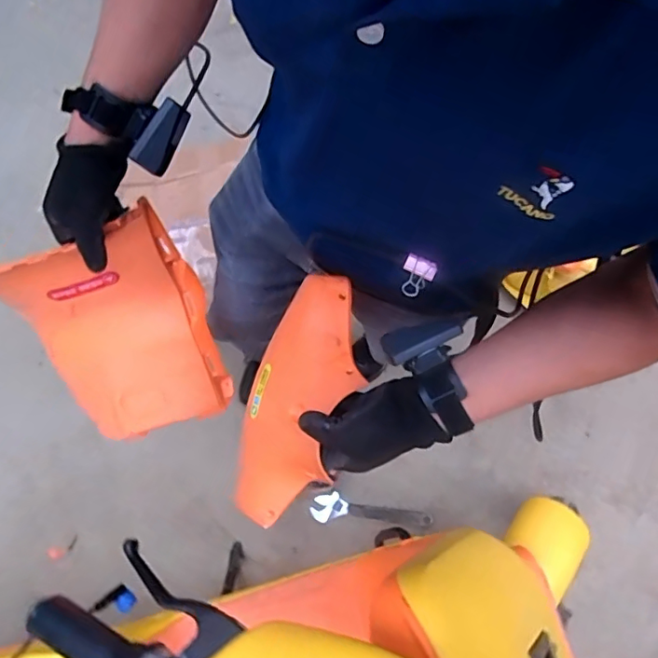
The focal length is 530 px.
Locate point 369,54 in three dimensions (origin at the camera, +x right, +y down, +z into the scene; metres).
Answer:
(0.018, -0.124, 0.239)

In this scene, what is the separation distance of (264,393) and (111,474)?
3.268ft

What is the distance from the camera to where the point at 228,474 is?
142.6 centimetres

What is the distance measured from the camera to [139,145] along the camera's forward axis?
19.90 inches

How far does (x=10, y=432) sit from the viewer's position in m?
1.430

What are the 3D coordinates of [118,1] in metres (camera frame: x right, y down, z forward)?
(-0.176, -0.274, 0.442)

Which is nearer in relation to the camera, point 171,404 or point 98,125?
point 98,125

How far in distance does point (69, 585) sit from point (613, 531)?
134.1cm

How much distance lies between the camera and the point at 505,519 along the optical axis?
4.281ft

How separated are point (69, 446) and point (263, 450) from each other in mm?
1065

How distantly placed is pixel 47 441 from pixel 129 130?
119.4 cm

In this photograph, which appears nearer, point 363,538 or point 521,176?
point 521,176

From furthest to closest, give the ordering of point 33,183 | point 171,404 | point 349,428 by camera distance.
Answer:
point 33,183 > point 171,404 > point 349,428

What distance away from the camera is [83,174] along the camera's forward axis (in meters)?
0.516

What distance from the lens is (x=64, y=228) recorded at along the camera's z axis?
1.805ft

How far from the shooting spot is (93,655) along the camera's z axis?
0.419m

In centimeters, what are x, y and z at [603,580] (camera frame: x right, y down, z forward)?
(66.2, 60.6, 127.7)

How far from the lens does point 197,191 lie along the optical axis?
1.310m

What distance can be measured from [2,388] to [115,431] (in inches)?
35.78

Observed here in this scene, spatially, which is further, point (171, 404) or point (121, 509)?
point (121, 509)

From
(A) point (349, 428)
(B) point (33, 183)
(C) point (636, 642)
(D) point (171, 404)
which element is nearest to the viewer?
(A) point (349, 428)

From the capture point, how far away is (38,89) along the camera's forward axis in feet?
5.775

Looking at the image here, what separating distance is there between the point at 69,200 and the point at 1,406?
115.9 centimetres
